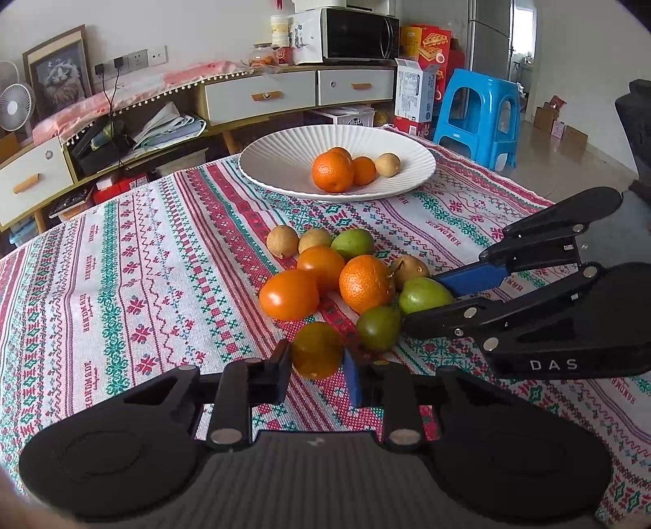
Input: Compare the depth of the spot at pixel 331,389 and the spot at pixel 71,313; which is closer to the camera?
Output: The spot at pixel 331,389.
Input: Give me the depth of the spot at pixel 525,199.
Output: Approx. 30.9 cm.
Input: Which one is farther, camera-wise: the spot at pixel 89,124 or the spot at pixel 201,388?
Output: The spot at pixel 89,124.
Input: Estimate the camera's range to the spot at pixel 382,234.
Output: Approx. 26.4 cm.
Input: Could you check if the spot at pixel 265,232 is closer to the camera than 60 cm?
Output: Yes.
